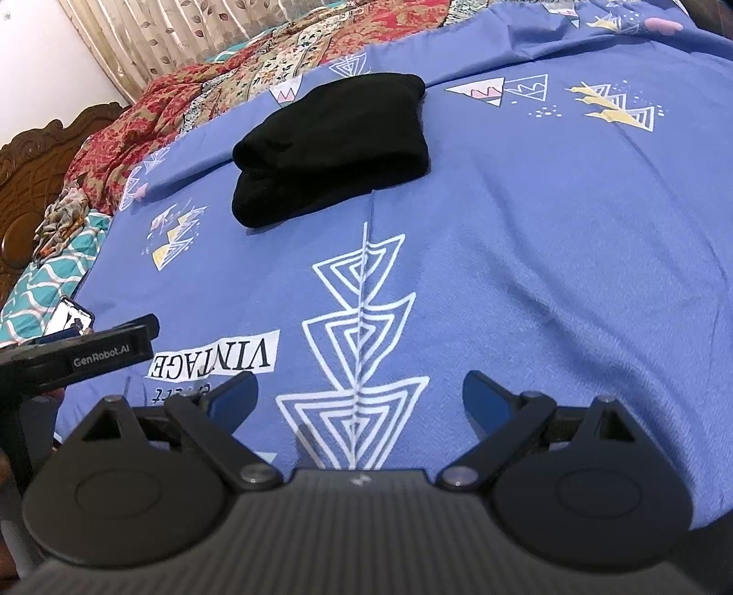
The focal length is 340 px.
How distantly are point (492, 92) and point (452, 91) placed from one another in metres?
0.061

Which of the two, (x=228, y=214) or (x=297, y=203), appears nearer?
(x=297, y=203)

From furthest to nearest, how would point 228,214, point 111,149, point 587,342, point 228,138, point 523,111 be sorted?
point 111,149 > point 228,138 > point 228,214 > point 523,111 > point 587,342

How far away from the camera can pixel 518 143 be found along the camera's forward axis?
26.8 centimetres

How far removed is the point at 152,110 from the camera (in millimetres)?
783

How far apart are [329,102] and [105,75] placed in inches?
62.07

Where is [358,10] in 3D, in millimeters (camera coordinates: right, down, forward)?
(-4, -695, 618)

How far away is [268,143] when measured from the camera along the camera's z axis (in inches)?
12.47

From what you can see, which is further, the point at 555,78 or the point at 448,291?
the point at 555,78

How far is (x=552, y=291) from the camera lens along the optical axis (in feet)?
0.553

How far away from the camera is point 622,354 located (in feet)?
0.413

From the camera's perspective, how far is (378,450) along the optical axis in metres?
0.165

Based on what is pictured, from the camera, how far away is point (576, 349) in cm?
14.4

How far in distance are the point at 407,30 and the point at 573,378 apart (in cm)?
61.2

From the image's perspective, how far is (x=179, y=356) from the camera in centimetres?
29.0

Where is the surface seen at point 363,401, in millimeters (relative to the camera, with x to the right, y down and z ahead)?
(2, 58, 186)

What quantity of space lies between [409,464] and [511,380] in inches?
2.56

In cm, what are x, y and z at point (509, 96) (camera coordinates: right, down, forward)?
(17.8, -24.1, 33.3)

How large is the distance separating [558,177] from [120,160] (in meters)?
1.077

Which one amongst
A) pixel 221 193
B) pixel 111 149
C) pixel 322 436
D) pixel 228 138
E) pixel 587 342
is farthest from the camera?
pixel 111 149

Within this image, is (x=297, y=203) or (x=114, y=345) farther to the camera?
(x=297, y=203)

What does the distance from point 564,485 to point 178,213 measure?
0.630 metres

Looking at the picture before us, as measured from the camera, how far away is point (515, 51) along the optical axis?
0.370 m
